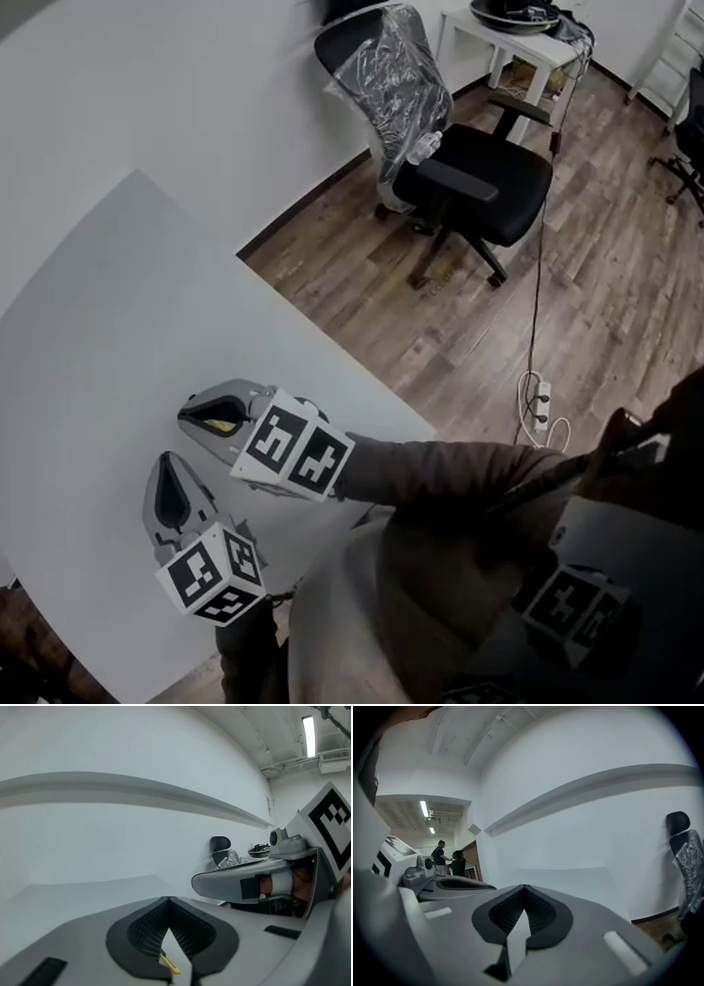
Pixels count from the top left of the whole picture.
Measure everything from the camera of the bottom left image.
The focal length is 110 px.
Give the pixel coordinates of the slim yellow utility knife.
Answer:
[168,963]

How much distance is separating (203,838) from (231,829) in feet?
2.050

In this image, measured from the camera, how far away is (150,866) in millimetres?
873

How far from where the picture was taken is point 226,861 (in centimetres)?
112.2

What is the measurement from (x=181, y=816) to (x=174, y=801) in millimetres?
163

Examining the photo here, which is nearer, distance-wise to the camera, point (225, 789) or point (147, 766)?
point (147, 766)

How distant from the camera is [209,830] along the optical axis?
123.4 centimetres

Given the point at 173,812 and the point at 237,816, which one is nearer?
the point at 173,812

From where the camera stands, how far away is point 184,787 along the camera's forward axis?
0.857 m

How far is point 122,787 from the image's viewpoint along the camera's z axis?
72.7 cm

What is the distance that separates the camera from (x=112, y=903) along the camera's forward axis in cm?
43.4

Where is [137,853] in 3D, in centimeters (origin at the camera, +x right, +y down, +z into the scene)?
(-29.7, 5.7, 81.4)

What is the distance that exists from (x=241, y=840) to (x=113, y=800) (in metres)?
1.858

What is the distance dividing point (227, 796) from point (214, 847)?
2.160 feet

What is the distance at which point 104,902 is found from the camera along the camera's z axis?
1.397 feet

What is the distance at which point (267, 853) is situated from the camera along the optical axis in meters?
1.407

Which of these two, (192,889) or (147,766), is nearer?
(147,766)

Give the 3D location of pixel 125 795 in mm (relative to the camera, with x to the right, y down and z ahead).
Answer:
(-384, -396, 750)
